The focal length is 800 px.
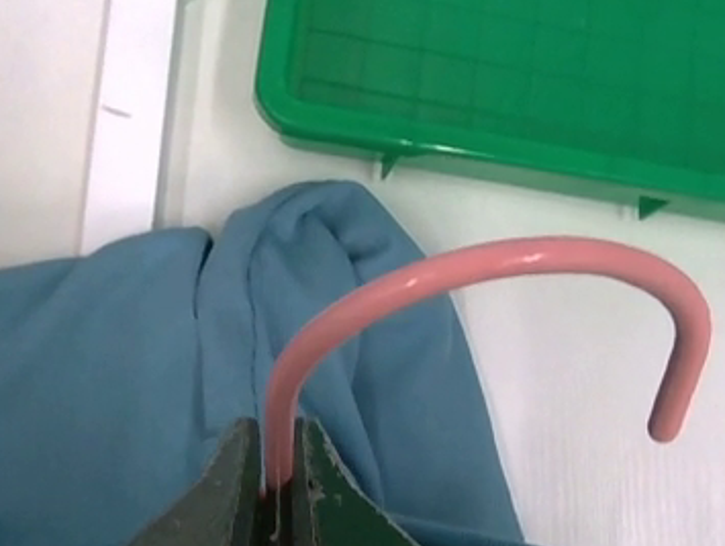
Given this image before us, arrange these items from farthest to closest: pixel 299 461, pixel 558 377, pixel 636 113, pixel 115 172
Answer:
pixel 636 113, pixel 558 377, pixel 115 172, pixel 299 461

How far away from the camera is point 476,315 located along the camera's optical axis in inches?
14.68

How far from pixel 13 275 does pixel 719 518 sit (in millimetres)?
330

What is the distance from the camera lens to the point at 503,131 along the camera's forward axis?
1.288ft

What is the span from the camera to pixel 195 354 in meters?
0.300

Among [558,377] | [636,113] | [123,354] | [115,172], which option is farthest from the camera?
[636,113]

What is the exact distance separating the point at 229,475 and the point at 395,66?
1.013 ft

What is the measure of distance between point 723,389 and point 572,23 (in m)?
0.192

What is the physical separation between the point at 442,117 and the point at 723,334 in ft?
0.559

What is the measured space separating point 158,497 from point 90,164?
0.142 m

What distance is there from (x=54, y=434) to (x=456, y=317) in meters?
0.175

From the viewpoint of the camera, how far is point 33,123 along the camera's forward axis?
35.0cm

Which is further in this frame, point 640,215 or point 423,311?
point 640,215

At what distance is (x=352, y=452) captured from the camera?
318 mm

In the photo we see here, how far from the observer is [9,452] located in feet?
0.950

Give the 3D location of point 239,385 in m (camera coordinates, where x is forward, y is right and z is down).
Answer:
(0.305, -0.048, 0.044)

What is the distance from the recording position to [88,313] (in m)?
0.294

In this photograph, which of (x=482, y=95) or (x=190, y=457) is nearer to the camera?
(x=190, y=457)

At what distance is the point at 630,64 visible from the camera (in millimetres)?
414

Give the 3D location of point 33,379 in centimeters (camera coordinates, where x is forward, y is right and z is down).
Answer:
(29.1, -12.4, 4.0)

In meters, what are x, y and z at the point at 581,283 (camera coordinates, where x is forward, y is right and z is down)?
(0.386, 0.102, 0.005)

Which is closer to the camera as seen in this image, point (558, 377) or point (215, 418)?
point (215, 418)

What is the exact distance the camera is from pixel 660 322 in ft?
1.281
